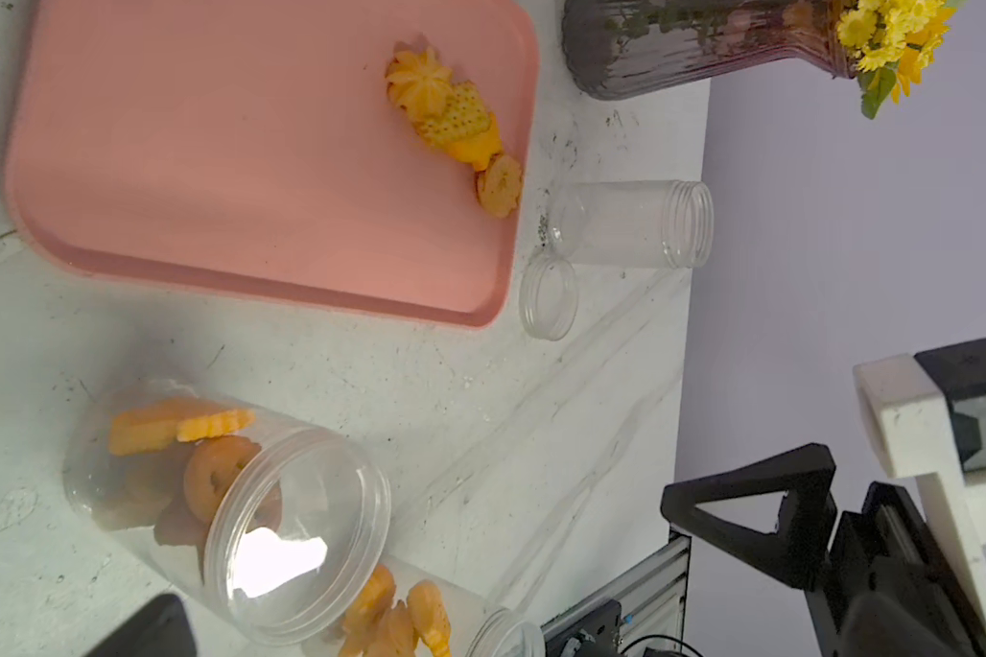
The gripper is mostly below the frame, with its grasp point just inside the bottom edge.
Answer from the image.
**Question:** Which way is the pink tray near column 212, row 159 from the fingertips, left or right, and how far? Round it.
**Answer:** left by 15 cm

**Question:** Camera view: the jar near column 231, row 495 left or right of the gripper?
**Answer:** left

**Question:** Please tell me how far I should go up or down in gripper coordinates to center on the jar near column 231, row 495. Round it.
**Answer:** down by 6 cm

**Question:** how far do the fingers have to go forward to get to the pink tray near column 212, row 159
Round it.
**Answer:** roughly 23 cm

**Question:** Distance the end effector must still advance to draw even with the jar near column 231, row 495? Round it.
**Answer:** roughly 9 cm

